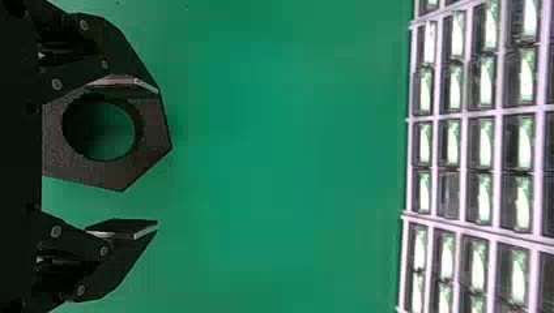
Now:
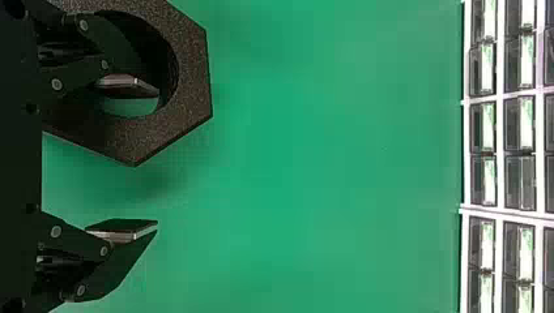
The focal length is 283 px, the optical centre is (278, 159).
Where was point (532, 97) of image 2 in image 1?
[458, 120]
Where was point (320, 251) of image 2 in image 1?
[262, 251]
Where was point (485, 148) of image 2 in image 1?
[421, 162]
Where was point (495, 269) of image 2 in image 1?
[426, 269]
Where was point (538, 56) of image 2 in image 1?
[465, 84]
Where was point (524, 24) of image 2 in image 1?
[453, 55]
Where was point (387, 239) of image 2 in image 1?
[327, 241]
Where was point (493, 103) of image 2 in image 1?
[430, 123]
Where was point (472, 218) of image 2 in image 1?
[411, 223]
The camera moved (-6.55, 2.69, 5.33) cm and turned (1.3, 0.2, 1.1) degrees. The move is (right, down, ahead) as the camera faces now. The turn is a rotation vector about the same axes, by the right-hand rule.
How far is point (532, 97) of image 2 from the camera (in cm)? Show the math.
Match in image 1: (458, 120)
Lens distortion: small
With the camera's turn undone = (458, 120) rotated by (-1.3, -0.2, -1.1) degrees = (455, 123)
Shift in x = 455 - 532 = -77 px
Pixels from centre = 455 - 278 = 177 px
Depth = (focal length * move right - pixels from centre * move ahead) / shift = (283 * (-6.55) - 177 * 5.33) / (-77) = (-1853.65 - 943.41) / (-77) = -2797.06 / (-77) = 36.3 cm
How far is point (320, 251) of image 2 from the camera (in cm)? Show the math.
Match in image 1: (262, 251)
Lens distortion: small
With the camera's turn undone = (262, 251) rotated by (-1.3, -0.2, -1.1) degrees = (263, 258)
Shift in x = 263 - 320 = -57 px
Pixels from centre = 263 - 278 = -15 px
Depth = (focal length * move right - pixels from centre * move ahead) / shift = (283 * (-6.55) - (-15) * 5.33) / (-57) = (-1853.65 - (-79.95)) / (-57) = -1773.7 / (-57) = 31.1 cm
